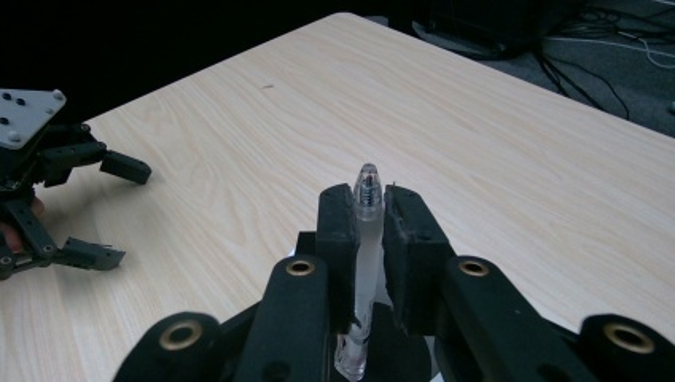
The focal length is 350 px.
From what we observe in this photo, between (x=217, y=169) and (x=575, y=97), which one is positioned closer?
(x=217, y=169)

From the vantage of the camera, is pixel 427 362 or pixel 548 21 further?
pixel 548 21

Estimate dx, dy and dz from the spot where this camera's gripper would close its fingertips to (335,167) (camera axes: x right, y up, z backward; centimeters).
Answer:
(-1.1, 2.8, -22.1)

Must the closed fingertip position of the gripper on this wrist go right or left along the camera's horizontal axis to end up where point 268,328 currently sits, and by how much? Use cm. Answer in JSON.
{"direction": "left", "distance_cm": 1.9}

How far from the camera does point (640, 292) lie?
9.13 inches

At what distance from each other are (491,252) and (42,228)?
32.7cm

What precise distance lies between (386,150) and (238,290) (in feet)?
0.62

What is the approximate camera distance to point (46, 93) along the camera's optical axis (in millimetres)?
235

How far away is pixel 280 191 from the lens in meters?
0.32

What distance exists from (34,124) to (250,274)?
6.92 inches

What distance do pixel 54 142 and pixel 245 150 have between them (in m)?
0.16

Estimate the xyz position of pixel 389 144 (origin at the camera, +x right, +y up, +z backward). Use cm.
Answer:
(5.3, 4.7, -34.9)

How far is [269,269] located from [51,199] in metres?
0.25

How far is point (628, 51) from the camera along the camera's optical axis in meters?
1.54

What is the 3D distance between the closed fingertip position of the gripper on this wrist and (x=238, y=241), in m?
0.20

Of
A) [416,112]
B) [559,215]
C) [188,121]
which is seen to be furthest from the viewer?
[188,121]

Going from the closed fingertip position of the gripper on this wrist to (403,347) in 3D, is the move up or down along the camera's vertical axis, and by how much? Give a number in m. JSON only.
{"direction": "down", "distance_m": 0.092}

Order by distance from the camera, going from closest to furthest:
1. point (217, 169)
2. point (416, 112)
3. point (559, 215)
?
point (559, 215), point (217, 169), point (416, 112)

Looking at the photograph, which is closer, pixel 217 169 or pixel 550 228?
pixel 550 228

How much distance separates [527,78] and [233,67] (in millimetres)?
1420

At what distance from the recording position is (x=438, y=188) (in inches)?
12.04

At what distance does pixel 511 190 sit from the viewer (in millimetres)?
298

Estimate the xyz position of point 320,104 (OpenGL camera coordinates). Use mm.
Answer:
(-19, 101, -405)

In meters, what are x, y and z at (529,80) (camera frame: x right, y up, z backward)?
(0.823, 0.472, -1.471)

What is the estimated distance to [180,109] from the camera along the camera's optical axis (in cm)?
42.5

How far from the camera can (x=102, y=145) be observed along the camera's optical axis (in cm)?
31.5

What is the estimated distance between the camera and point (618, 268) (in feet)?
0.80
